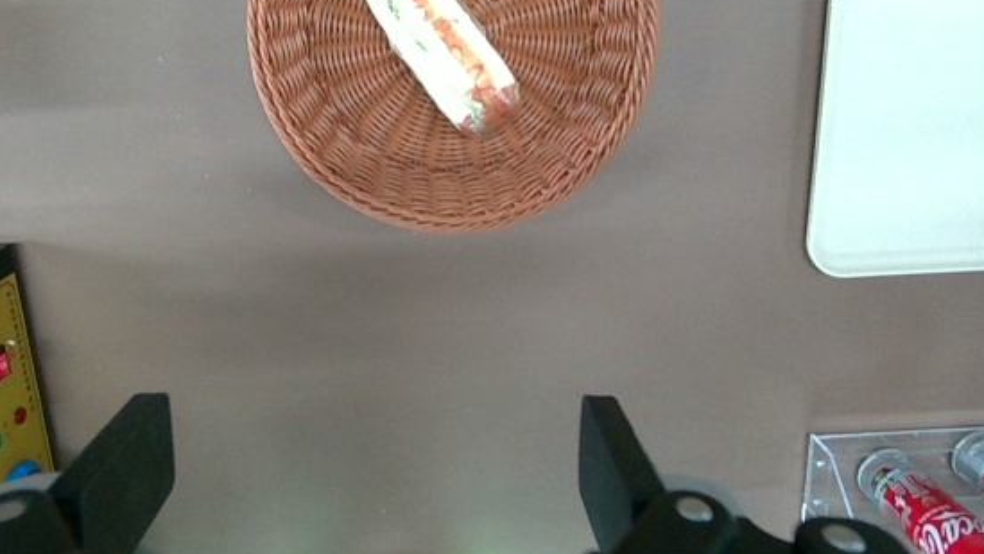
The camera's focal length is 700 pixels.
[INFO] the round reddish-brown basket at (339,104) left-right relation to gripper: left
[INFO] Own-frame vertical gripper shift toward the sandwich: up
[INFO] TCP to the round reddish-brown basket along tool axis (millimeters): 400
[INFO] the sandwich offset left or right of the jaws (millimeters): right by 18
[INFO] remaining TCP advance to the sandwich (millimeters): 312
